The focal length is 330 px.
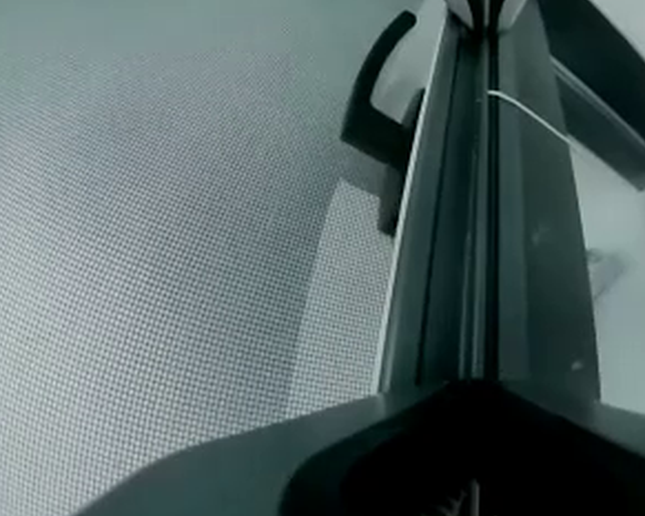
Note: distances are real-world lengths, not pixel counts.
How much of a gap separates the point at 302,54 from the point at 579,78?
1.779ft

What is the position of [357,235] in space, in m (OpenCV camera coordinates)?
(0.021, -0.013, 0.206)

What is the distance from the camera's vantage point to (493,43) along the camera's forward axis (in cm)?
17.4

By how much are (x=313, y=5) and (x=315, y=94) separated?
0.11 meters

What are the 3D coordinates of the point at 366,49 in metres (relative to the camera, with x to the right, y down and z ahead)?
(0.027, -0.184, 0.270)

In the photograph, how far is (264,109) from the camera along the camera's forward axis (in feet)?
0.73

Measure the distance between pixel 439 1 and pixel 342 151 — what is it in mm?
302

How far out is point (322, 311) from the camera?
188 millimetres

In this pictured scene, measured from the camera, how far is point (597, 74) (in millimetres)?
414

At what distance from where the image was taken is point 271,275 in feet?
0.62

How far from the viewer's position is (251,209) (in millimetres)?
198

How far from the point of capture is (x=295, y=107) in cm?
22.8

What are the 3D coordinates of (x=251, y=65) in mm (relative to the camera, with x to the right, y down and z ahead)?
(-58, -132, 230)

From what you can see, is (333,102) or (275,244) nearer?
(275,244)

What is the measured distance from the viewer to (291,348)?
179 millimetres

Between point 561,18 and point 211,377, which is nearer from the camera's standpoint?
point 211,377

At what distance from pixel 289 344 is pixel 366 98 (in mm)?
151

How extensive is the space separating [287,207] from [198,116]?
0.08 metres

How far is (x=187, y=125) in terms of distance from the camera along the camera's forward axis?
0.20 m

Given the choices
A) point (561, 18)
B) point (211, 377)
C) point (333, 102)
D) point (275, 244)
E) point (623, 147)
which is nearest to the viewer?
point (211, 377)

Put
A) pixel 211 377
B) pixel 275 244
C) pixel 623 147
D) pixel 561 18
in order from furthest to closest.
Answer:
pixel 623 147, pixel 561 18, pixel 275 244, pixel 211 377

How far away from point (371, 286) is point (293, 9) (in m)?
0.24

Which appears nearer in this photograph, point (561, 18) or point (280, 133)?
point (280, 133)
